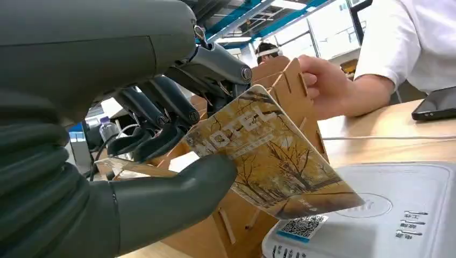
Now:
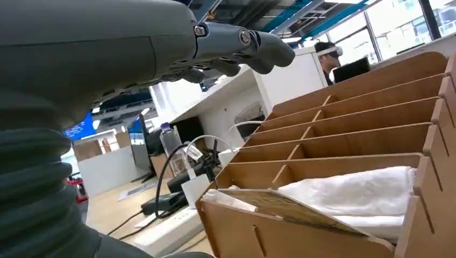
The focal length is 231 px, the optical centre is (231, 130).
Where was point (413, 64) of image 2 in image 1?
[270, 66]
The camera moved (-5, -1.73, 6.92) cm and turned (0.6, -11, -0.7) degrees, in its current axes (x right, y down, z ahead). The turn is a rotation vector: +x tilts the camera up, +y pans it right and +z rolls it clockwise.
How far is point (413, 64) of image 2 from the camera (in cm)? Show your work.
In image 1: (270, 66)
Lens distortion: small
With the camera's turn undone = (270, 66) rotated by (-0.6, 11, 0.7) degrees = (318, 66)
Shift in x = 318 - 413 = -95 px
Pixels from centre = 318 - 231 = 87 px
Depth = (focal length * move right - pixels from centre * move ahead) / shift = (231 * (-5) - 87 * 6.92) / (-95) = (-1155 - 602.04) / (-95) = -1757.04 / (-95) = 18.5 cm
